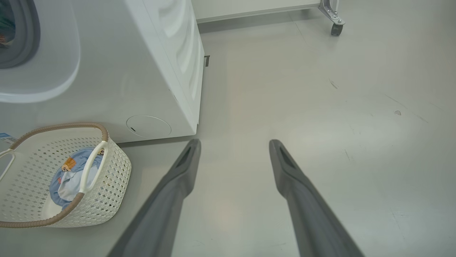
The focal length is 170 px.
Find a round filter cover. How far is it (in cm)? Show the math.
Location: (147, 125)
Edge pixels: (127, 120), (169, 133)
Size in pixels = sqrt((169 - 127)^2 + (133 - 120)^2) = 44 px
Real size ≈ 10.8 cm
Depth = focal length * real size / size in pixels = 170 * 10.8 / 44 = 41.7 cm
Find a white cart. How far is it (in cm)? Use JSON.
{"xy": [335, 28], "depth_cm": 73.3}
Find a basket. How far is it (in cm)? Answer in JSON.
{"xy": [114, 171], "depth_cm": 39.2}
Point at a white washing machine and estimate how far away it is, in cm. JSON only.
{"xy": [163, 71], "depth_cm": 32.0}
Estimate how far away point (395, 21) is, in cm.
76.9
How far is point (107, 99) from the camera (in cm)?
35.8
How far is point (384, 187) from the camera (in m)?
0.374
